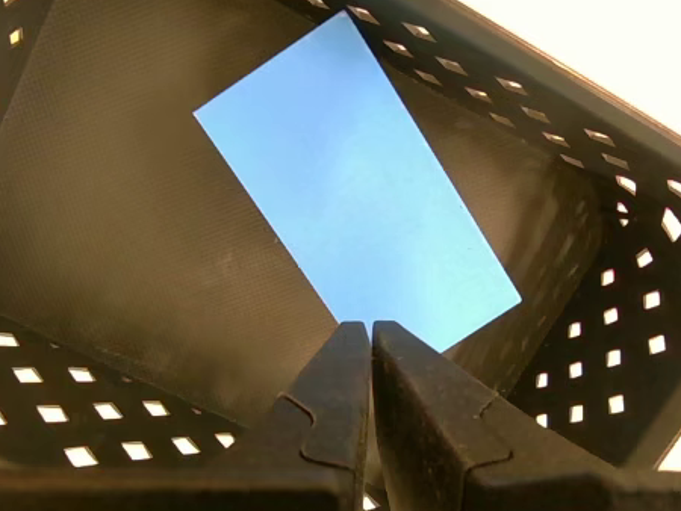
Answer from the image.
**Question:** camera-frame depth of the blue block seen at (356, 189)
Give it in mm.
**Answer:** 157 mm

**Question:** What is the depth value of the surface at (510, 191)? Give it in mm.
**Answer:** 212 mm

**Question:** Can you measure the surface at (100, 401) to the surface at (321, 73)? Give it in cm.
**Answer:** 12.9 cm

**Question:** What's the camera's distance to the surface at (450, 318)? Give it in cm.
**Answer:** 16.9 cm

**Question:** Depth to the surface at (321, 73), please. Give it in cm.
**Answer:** 14.9 cm

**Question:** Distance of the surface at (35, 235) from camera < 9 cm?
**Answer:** Nope

